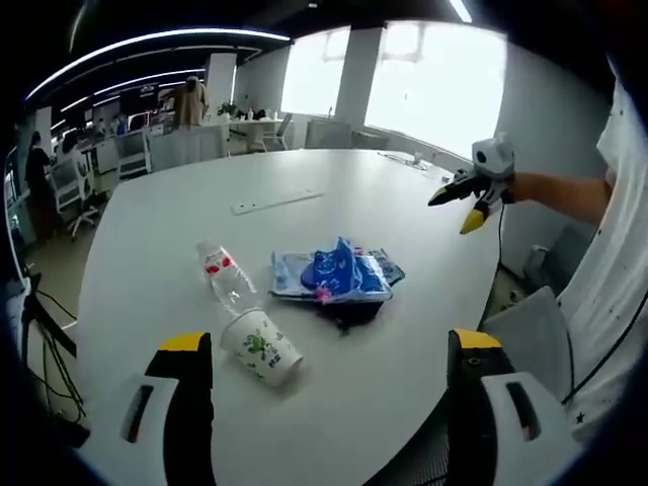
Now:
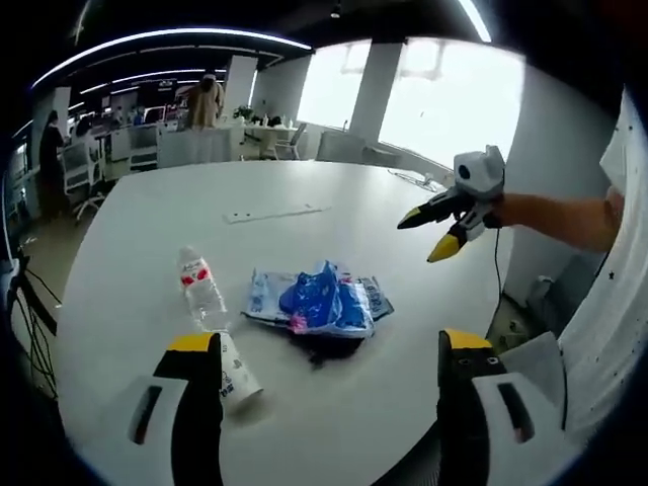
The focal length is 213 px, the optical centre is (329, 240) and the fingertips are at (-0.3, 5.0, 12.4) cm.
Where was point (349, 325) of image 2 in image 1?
[369, 290]
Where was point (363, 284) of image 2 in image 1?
[374, 255]
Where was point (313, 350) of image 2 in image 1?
[339, 318]
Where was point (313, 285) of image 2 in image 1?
[329, 260]
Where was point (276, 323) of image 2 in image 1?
[303, 298]
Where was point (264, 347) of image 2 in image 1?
[294, 322]
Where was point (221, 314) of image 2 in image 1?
[251, 295]
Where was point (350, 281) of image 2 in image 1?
[362, 254]
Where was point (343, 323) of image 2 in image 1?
[364, 289]
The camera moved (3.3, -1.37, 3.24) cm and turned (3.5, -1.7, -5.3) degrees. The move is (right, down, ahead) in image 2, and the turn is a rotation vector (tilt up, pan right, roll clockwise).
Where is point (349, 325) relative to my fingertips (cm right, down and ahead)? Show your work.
Same point in image 1: (369, 290)
Lens distortion: small
Corrected for the turn = (369, 290) rotated by (-3.5, 1.7, 5.3) degrees = (371, 308)
Parallax in x = 371 - 349 = 22 px
Pixels from centre = 371 - 329 = 42 px
Depth = (focal length × move right - pixels from centre × move ahead) / parallax = (213 × 3.3 - 42 × 3.24) / 22 = (702.9 - 136.08) / 22 = 566.82 / 22 = 25.8 cm
Right of the camera ≈ 2.5 cm
Down from the camera ≈ 10.9 cm
From the fingertips = (right, down, depth) - fingertips = (2.5, 10.9, 25.8) - (-0.3, 5.0, 12.4) = (2.8, 5.9, 13.4) cm
Would the fingertips close on that exact spot? no
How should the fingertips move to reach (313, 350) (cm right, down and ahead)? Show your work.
Same point in image 1: (339, 318)
Lens distortion: small
Corrected for the turn = (339, 318) rotated by (-3.5, 1.7, 5.3) degrees = (338, 334)
Parallax in x = 338 - 313 = 25 px
Pixels from centre = 338 - 329 = 9 px
Depth = (focal length × move right - pixels from centre × move ahead) / parallax = (213 × 3.3 - 9 × 3.24) / 25 = (702.9 - 29.16) / 25 = 673.74 / 25 = 26.9 cm
Right of the camera ≈ -2.3 cm
Down from the camera ≈ 15.3 cm
From the fingertips = (right, down, depth) - fingertips = (-2.3, 15.3, 26.9) - (-0.3, 5.0, 12.4) = (-2.0, 10.3, 14.5) cm
Would the fingertips close on that exact spot? no
